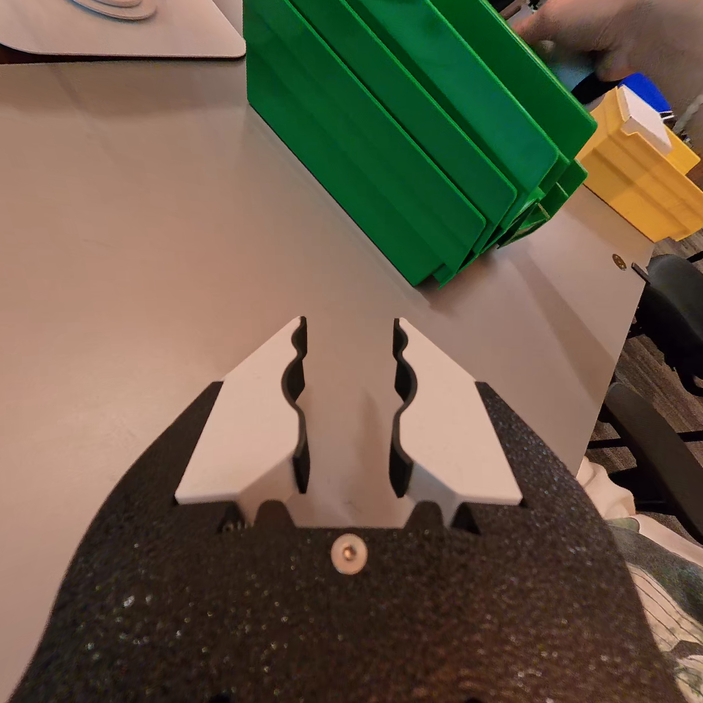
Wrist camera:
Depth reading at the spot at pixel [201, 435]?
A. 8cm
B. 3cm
A
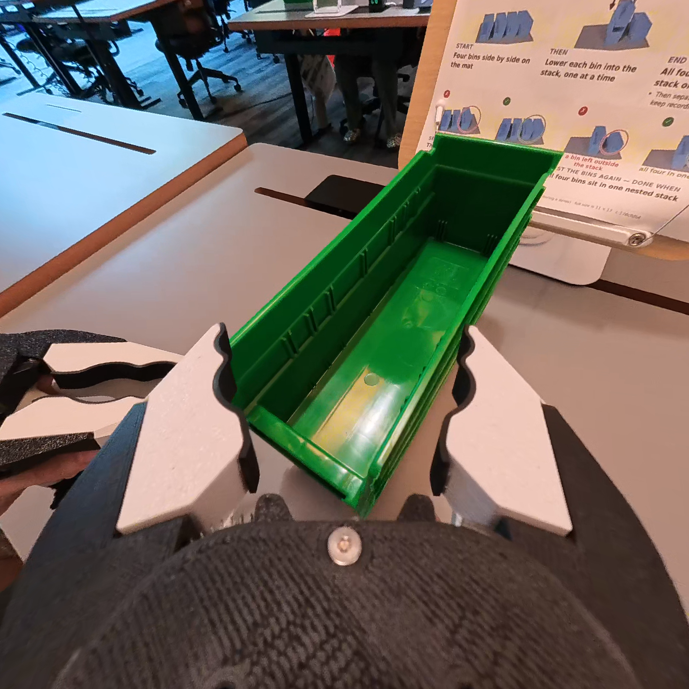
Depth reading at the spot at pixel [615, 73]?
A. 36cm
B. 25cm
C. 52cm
B
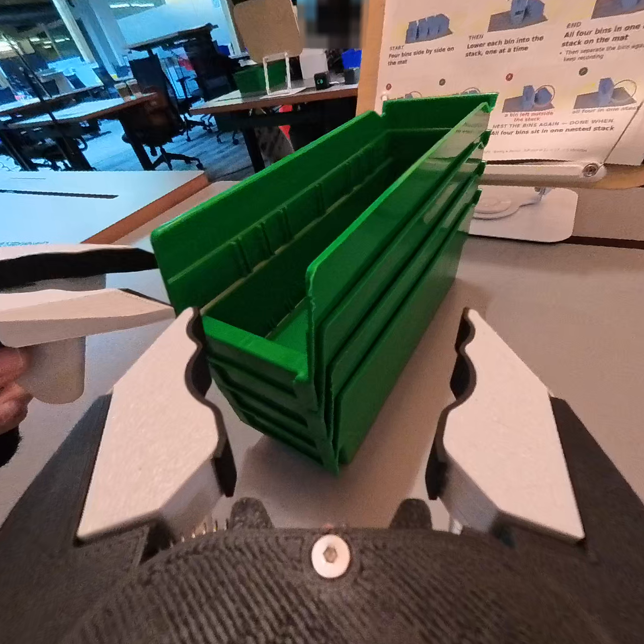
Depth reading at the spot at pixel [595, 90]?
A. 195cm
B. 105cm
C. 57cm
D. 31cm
D
